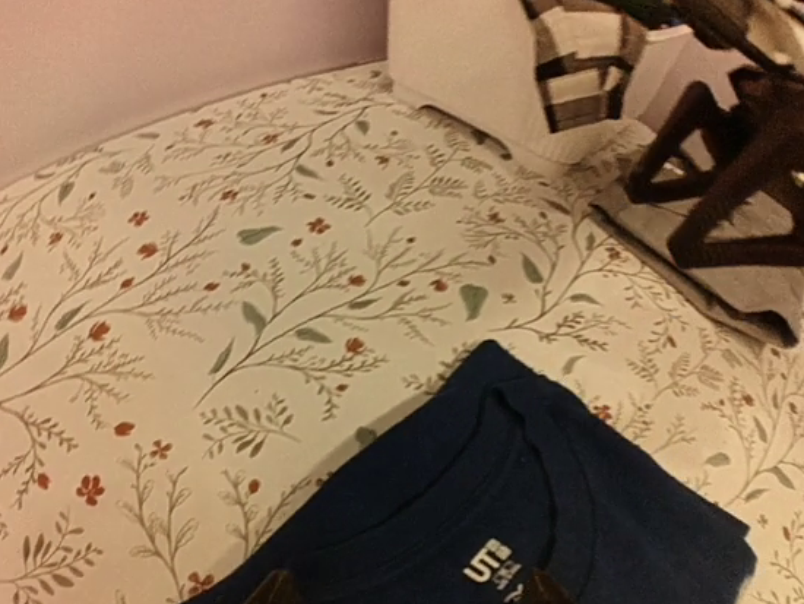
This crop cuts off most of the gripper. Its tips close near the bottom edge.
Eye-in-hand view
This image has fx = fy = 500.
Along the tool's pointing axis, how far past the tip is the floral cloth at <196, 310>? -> 21.2 cm
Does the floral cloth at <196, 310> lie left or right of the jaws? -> left
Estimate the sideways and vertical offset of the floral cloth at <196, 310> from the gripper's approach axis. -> left by 13.4 cm / down by 2.2 cm
